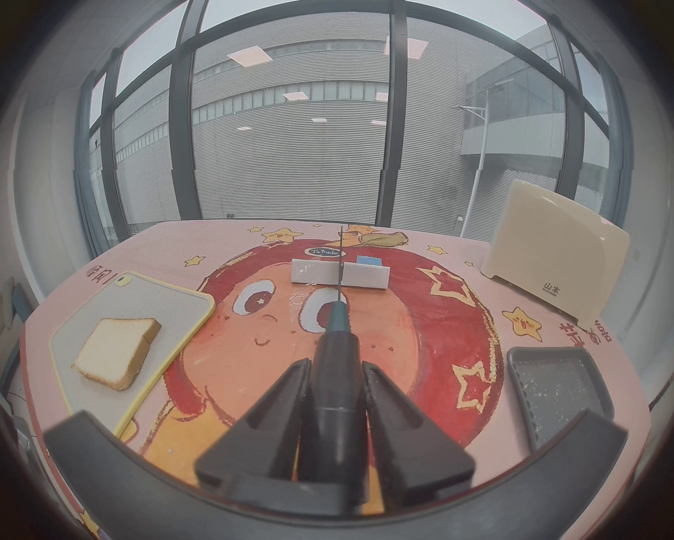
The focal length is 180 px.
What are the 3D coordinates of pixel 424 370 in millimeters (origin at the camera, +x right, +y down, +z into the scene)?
(71, 80, 125)

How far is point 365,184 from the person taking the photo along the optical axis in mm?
1065

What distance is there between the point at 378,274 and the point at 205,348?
7.57 inches

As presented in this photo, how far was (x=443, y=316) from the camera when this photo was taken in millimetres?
176

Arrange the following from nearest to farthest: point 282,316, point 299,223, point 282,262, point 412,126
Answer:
point 282,316 → point 282,262 → point 299,223 → point 412,126

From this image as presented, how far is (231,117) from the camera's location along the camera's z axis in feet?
2.965

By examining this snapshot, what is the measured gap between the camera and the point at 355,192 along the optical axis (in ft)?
3.603

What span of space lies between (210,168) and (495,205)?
6.765 ft

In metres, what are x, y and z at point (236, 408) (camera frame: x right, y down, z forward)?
(-0.066, 0.093, 0.094)

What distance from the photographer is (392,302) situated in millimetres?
196

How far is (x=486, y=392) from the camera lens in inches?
3.93

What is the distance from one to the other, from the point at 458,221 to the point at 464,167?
1.157 feet

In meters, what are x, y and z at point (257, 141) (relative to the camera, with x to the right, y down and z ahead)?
(-0.509, -0.835, 0.989)

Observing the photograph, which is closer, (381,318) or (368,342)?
(368,342)

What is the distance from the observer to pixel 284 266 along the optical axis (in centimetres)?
25.6

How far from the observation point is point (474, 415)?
0.286 feet

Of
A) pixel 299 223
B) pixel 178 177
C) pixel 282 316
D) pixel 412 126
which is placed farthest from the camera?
pixel 178 177

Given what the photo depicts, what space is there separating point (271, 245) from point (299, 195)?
958 mm

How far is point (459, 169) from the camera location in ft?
2.934

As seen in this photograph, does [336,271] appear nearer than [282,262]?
Yes

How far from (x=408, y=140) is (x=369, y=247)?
3.082 ft

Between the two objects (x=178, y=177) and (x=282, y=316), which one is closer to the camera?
(x=282, y=316)

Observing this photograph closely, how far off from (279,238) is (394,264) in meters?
0.217
